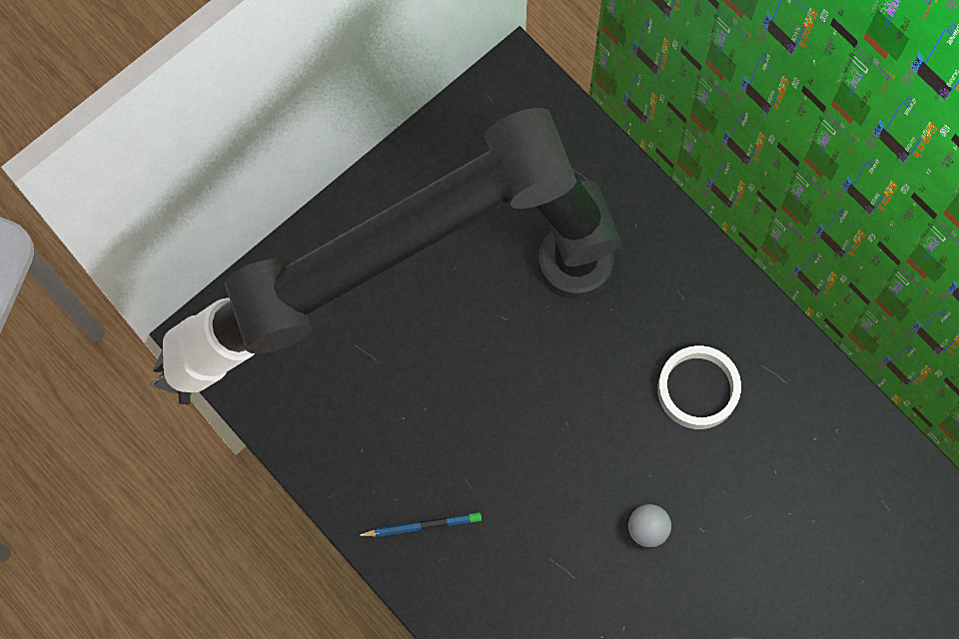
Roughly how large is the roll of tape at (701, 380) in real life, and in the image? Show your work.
Physical size: about 9.6 cm
Edge pixels: (683, 426), (714, 350)
Apparent size = sqrt((714 - 683)^2 + (426 - 350)^2) = 82 px
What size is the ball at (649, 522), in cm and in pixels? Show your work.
Physical size: about 4.6 cm
Edge pixels: (649, 504), (649, 546)
Apparent size = 546 - 504 = 42 px
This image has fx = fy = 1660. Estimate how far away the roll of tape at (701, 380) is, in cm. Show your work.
Distance = focal length * physical size / apparent size = 1660 * 9.6 / 82 = 194.3 cm
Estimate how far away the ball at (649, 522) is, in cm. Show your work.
Distance = focal length * physical size / apparent size = 1660 * 4.6 / 42 = 181.8 cm
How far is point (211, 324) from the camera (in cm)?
167.2
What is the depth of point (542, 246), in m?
1.941
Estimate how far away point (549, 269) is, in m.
1.931
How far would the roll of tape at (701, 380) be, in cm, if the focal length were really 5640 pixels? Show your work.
Distance = focal length * physical size / apparent size = 5640 * 9.6 / 82 = 660.3 cm
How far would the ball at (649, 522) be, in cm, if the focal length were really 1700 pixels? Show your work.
Distance = focal length * physical size / apparent size = 1700 * 4.6 / 42 = 186.2 cm
